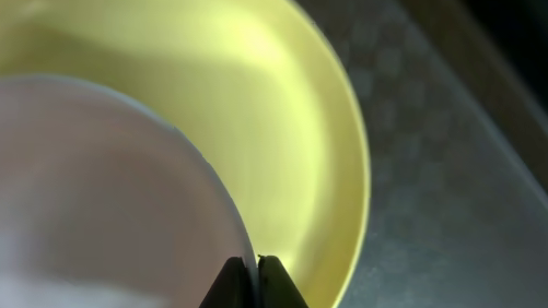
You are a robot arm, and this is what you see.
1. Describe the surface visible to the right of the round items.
It is a dark grey surface, part of which has a faint checkered pattern.
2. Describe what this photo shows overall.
A blurry close-up shows a pale, whitish round object in front of a larger round yellow dish. Behind them is a dark grey surface with a faint checkered pattern on part of it. The dark tips of a gripper poke in at the bottom edge.
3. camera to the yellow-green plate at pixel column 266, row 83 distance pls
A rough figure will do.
approximately 0.15 metres
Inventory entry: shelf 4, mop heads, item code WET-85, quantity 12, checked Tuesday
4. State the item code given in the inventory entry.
The item code is WET-85.
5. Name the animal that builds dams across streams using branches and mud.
The beaver builds dams from branches and mud.
